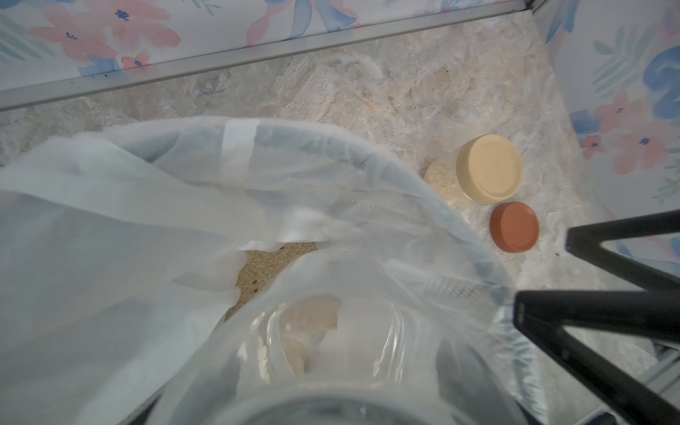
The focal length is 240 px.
- From the viewpoint of someone looking back toward the camera, is the beige-lidded jar on their right or left?
A) left B) right
- A
- Does the rust-red lid fall inside the right half of the frame?
A) yes B) no
- A
